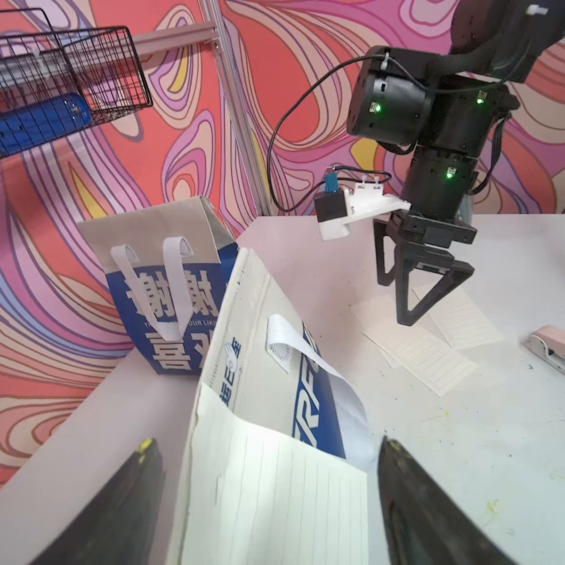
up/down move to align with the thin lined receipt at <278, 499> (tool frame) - 8 cm down.
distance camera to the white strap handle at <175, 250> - 38 cm.
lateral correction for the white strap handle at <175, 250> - Left.
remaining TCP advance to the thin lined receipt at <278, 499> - 3 cm.
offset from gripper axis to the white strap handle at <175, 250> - 11 cm left, 6 cm down.
